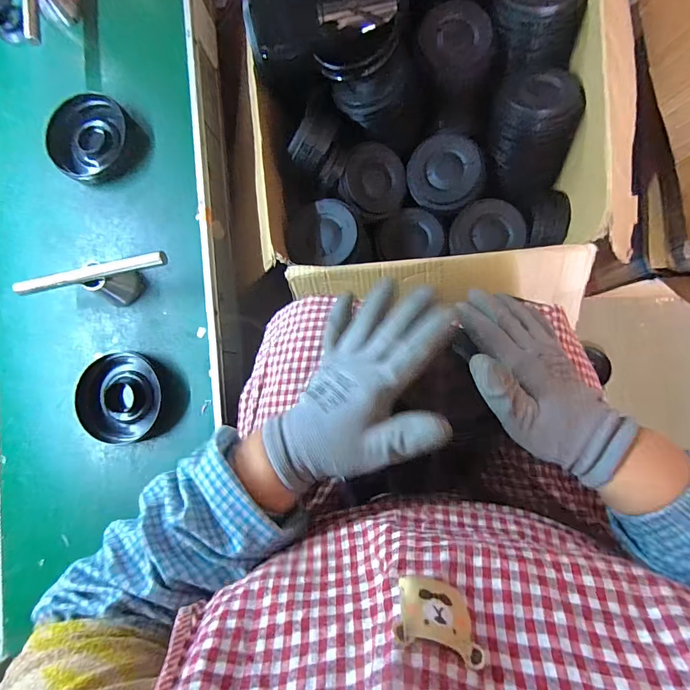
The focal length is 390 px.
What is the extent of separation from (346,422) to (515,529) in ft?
0.444

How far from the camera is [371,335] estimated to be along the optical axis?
30.1 cm

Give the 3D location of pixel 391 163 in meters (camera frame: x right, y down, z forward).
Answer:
(0.078, -0.303, 0.650)

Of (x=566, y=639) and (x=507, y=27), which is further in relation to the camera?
(x=507, y=27)

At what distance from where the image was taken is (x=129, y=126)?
0.560 meters

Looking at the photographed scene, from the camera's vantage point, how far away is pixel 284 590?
0.234 meters

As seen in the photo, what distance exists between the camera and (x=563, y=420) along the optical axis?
0.274 m

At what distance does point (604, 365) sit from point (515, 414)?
40.91 inches

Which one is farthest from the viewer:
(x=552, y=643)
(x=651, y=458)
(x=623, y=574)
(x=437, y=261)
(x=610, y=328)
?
(x=610, y=328)

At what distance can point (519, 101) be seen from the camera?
0.588 metres

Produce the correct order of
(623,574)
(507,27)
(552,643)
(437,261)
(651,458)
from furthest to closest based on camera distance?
(507,27), (437,261), (651,458), (623,574), (552,643)

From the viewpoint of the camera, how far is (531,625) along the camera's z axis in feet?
0.644

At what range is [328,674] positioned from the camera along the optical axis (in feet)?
0.624

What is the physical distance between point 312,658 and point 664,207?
1.025m

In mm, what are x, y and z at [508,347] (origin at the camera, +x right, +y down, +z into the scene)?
(131, 2, 311)

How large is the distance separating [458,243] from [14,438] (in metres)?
0.730

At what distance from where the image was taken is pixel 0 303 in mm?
570

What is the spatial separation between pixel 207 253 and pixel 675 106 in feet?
2.685

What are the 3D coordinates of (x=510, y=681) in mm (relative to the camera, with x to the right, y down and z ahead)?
(77, 157, 182)

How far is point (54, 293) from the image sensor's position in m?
0.552

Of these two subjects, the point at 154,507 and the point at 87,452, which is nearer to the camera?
the point at 154,507

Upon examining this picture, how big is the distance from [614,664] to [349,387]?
0.199 m
